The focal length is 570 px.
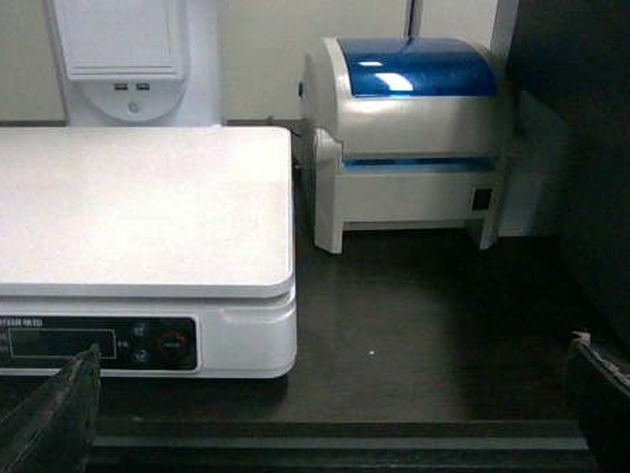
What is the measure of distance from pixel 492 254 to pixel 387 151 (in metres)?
0.150

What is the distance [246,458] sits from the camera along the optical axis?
379 millimetres

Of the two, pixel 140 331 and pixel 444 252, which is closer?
pixel 140 331

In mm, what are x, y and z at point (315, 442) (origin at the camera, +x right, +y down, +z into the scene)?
(0, 135, 375)

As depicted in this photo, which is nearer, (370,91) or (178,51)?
(370,91)

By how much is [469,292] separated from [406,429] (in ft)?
0.536

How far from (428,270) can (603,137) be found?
200 mm

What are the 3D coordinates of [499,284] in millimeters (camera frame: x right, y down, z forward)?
(160, 42, 512)

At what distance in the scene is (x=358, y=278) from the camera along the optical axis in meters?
0.514

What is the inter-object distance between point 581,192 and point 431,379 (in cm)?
22.4

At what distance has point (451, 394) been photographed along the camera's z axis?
0.397m

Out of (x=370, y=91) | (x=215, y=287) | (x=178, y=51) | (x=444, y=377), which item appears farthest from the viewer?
(x=178, y=51)

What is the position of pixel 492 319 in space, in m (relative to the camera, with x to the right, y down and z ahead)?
(0.141, 0.067, 0.471)

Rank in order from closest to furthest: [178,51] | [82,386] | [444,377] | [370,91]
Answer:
1. [82,386]
2. [444,377]
3. [370,91]
4. [178,51]

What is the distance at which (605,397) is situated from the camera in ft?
0.293

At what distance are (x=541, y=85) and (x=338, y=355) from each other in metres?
0.264

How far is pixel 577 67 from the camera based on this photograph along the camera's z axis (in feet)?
1.319

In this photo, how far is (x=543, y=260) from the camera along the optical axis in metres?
0.547

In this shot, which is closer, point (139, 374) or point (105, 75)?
point (139, 374)

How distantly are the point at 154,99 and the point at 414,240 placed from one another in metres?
0.324

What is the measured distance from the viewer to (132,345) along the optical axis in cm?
34.8

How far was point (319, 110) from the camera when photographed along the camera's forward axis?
0.500 meters

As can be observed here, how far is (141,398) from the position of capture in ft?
1.222
